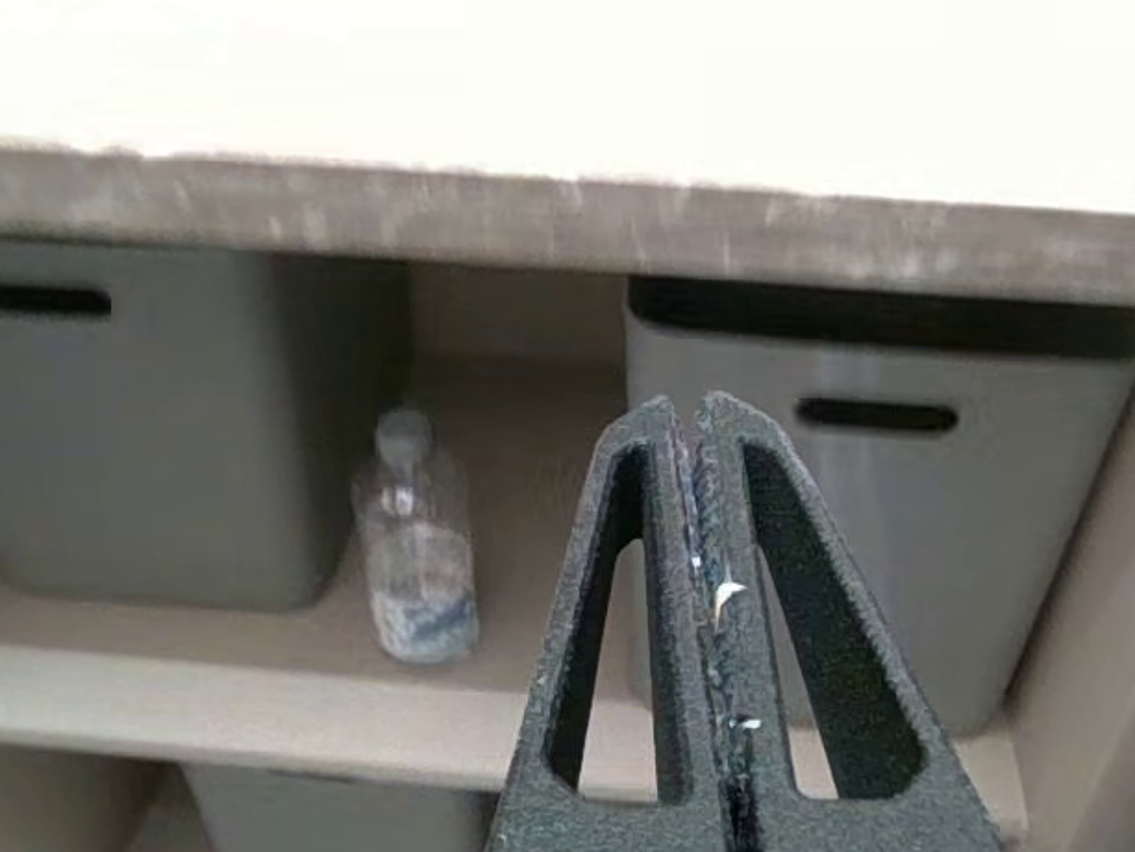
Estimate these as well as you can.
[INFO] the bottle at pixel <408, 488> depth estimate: 702 mm
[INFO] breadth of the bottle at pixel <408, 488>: 65 mm
